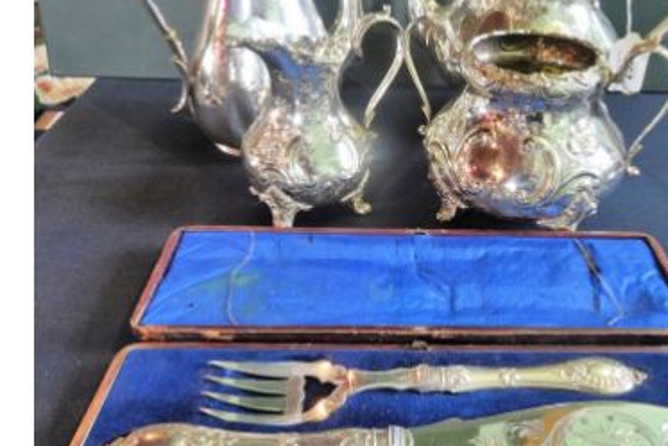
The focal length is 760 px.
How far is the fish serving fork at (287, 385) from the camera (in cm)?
52.3
